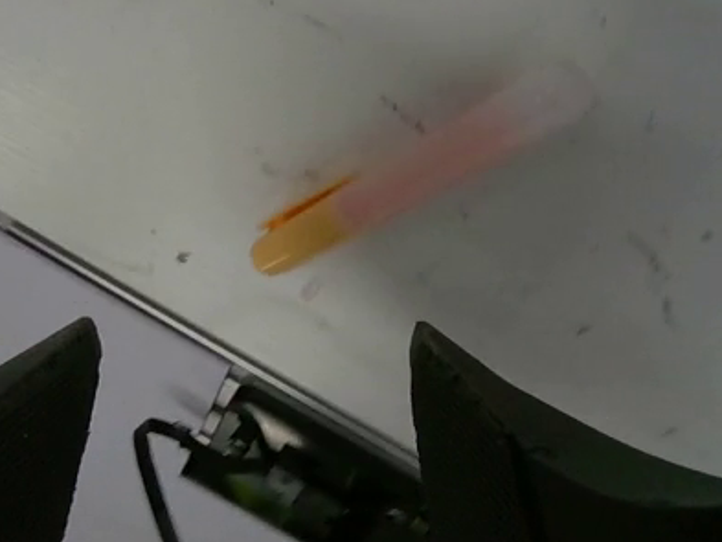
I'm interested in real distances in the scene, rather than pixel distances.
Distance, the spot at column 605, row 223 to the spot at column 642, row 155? 2.4 centimetres
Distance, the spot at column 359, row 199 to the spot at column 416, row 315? 6.0 centimetres
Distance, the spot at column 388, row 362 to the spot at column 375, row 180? 9.3 centimetres
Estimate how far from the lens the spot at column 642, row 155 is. 19.6 centimetres
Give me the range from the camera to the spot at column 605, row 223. 21.2 centimetres
